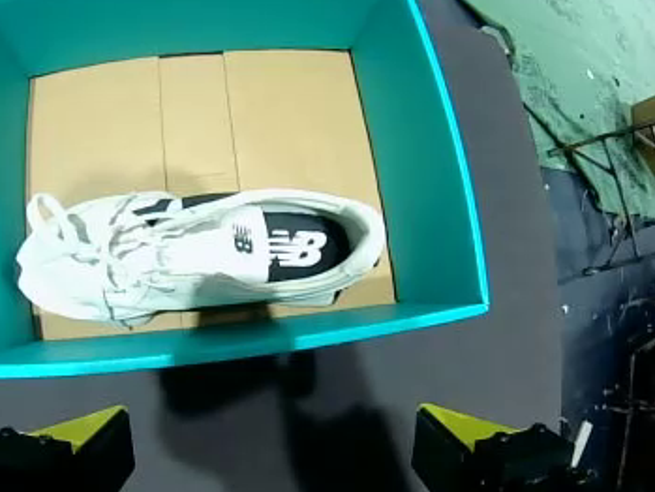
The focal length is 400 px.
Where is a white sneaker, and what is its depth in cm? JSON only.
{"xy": [198, 252], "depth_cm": 26.2}
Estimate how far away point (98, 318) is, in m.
0.287
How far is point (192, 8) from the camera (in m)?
0.294
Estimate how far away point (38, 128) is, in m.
0.331
